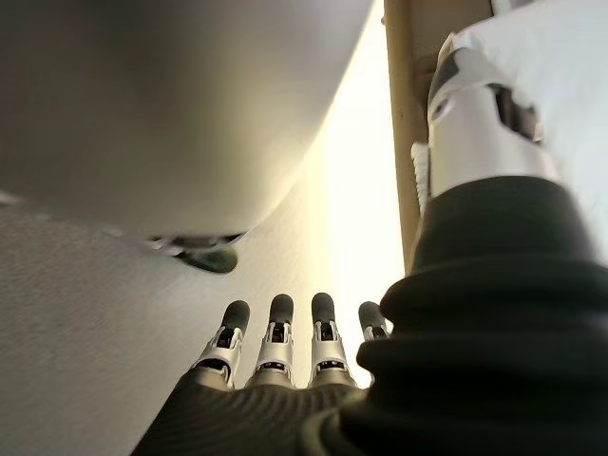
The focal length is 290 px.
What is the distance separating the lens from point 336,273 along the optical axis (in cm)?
60.6

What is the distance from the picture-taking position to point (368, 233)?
62.7 centimetres

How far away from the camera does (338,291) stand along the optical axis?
1.980ft

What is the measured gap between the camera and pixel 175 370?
0.532 metres

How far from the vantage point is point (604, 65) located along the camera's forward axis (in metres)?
0.337

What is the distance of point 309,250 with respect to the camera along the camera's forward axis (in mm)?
600
